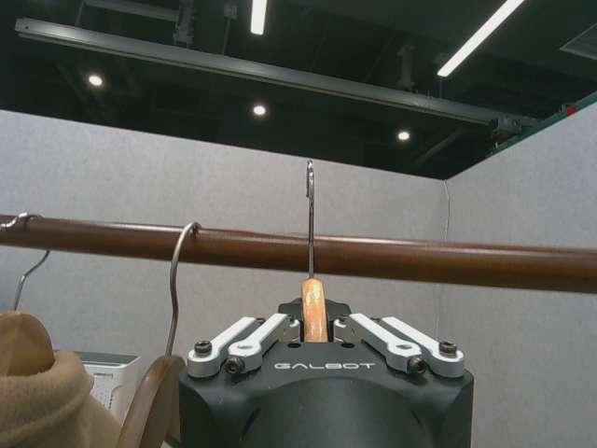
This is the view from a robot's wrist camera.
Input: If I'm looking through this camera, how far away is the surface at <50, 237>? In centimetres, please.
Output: 25.4 centimetres
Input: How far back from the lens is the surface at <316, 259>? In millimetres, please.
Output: 218 millimetres
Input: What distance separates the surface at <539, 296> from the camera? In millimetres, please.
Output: 1472 millimetres
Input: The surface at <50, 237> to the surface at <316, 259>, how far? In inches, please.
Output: 7.4 inches
